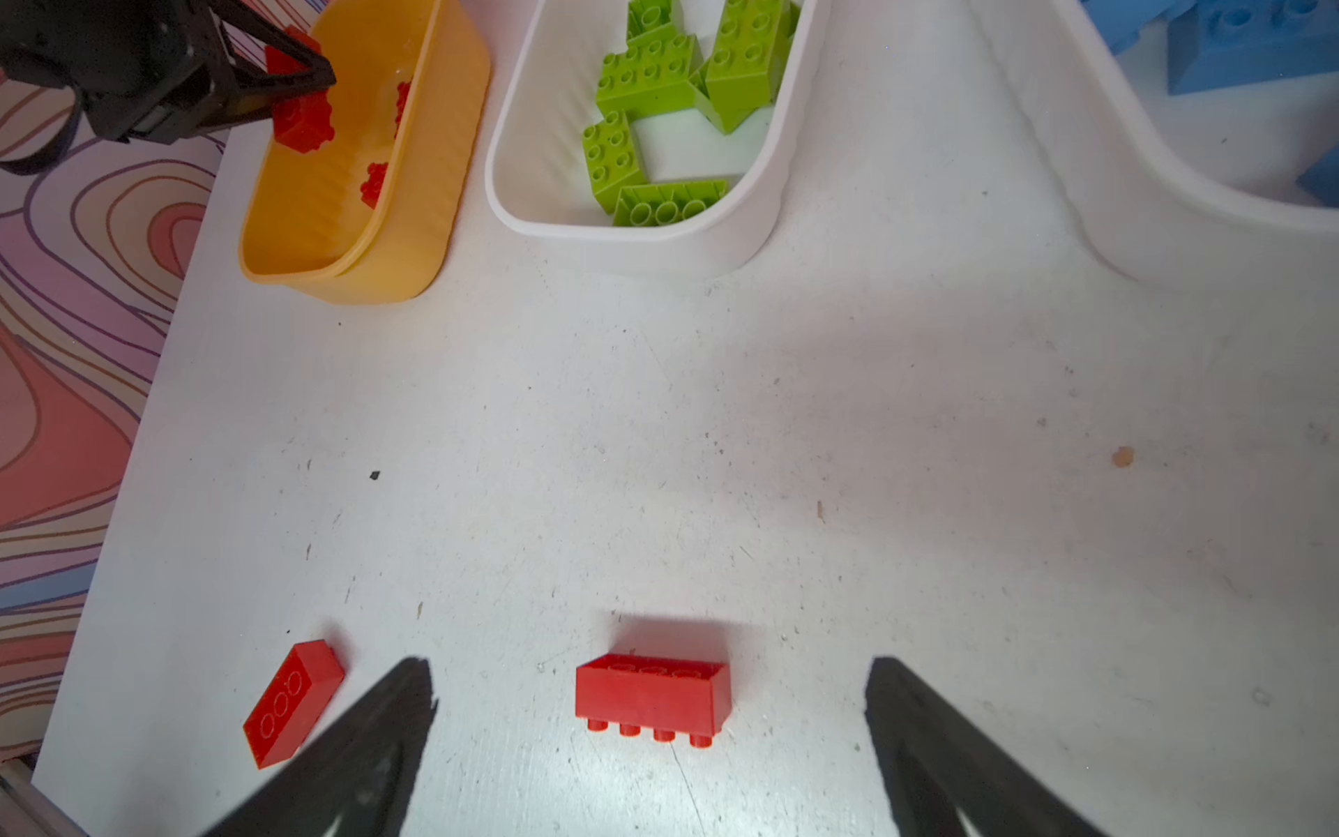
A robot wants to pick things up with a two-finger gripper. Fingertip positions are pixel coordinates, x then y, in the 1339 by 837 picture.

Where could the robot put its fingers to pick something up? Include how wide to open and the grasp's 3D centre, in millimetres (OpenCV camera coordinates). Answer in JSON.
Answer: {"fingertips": [[661, 633], [662, 753]], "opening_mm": 47, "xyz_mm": [9, 120, 218]}

